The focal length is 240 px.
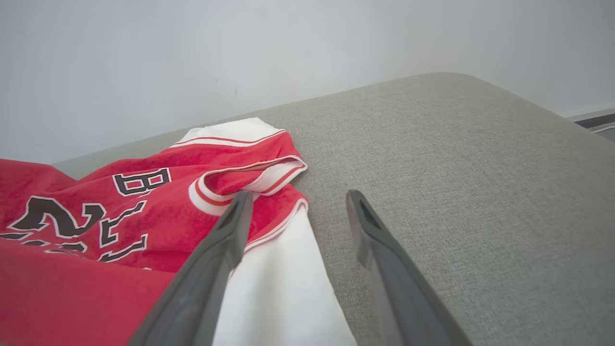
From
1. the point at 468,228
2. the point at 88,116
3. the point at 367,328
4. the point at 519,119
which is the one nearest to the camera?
the point at 367,328

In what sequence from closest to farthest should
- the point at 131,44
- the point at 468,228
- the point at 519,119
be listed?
1. the point at 468,228
2. the point at 519,119
3. the point at 131,44

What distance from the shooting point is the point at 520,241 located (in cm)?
14.6

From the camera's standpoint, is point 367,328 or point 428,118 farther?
point 428,118

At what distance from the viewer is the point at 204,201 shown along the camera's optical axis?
16.7cm

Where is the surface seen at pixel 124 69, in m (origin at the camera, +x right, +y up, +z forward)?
(-0.380, 0.214, 0.479)

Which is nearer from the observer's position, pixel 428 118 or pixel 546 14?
pixel 428 118

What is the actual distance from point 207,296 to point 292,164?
0.530 ft

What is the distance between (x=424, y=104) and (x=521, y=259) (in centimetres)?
21.8

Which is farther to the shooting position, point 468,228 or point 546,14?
point 546,14

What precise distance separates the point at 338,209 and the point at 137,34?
1.745ft

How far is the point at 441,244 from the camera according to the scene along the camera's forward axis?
0.15 meters

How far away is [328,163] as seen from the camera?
233mm

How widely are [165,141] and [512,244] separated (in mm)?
421

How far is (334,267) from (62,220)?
25.8cm

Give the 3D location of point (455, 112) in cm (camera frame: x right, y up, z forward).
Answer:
(17.5, 6.9, 27.3)

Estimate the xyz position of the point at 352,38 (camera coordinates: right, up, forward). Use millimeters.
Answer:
(96, 276, 483)

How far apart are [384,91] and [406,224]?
25.7 cm

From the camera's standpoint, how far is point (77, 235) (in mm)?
208

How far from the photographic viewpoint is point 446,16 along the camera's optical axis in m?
0.47

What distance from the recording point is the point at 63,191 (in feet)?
0.72

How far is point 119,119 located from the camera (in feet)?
1.77

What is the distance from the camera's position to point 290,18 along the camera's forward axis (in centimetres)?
45.5
